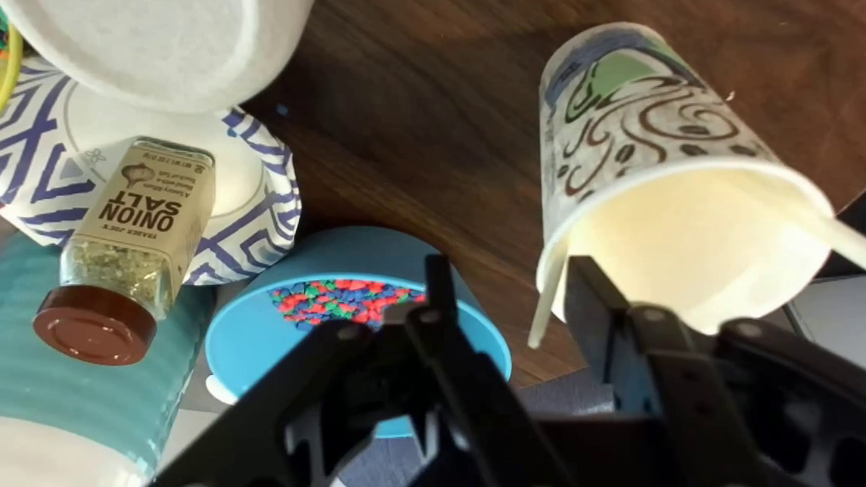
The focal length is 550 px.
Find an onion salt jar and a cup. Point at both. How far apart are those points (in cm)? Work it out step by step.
Onion salt jar: at (138, 244), depth ≈ 25.0 cm
Cup: at (650, 124), depth ≈ 16.8 cm
Offset across the image ≈ 19.9 cm
Depth offset = 25.0 - 16.8 = 8.2 cm
Total distance = sqrt(offset across the image^2 + depth offset^2) = sqrt(19.9^2 + 8.2^2) = 21.5 cm
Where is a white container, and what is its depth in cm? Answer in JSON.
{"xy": [142, 10], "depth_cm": 14.1}
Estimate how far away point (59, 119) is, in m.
0.283
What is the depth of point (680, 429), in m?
0.084
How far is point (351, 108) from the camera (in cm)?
28.3
